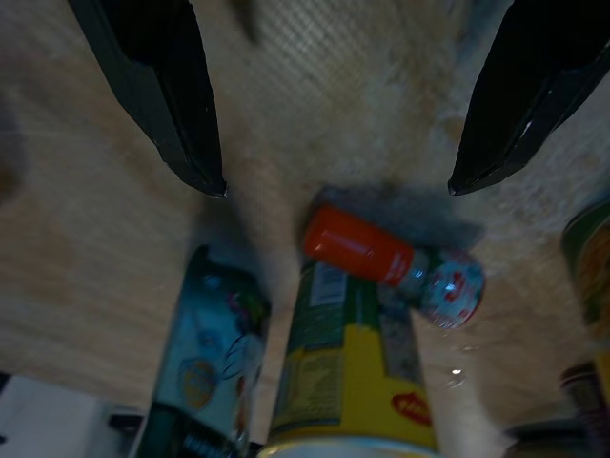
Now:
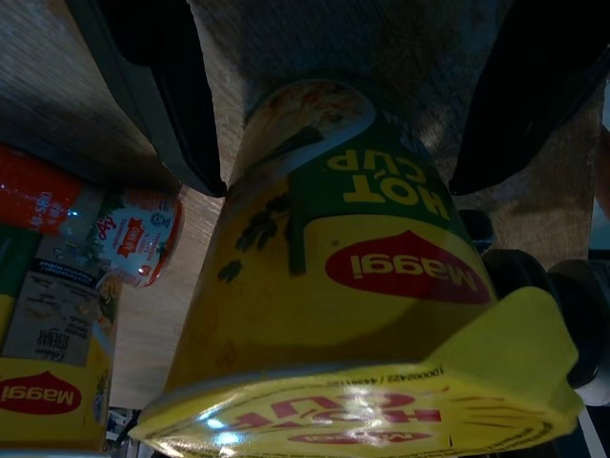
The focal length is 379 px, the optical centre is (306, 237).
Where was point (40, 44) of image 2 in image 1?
[421, 151]
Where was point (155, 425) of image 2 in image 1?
out of view
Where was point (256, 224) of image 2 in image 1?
moved
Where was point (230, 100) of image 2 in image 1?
[545, 171]
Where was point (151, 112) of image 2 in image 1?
on the gripper
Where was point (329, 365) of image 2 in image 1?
on the gripper
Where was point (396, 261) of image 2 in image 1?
moved
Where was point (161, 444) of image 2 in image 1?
out of view
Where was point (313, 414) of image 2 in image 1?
out of view
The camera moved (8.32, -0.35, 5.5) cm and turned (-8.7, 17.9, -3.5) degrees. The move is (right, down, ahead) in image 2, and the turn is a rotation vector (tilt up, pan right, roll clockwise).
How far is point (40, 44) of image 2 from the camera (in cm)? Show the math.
In image 1: (421, 151)
Lens distortion: small
Corrected for the turn = (421, 151) rotated by (8.7, -17.9, 3.5) degrees = (308, 97)
Shift in x = 308 - 40 = 268 px
Pixels from centre = 308 - 306 = 2 px
Depth = (focal length × move right - pixels from centre × move ahead) / shift = (379 × 8.32 - 2 × 5.5) / 268 = (3153.28 - 11) / 268 = 3142.28 / 268 = 11.7 cm
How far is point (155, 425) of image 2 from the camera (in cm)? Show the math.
In image 1: out of view, so can't triangulate
Depth by eye ≈ 6.2 cm
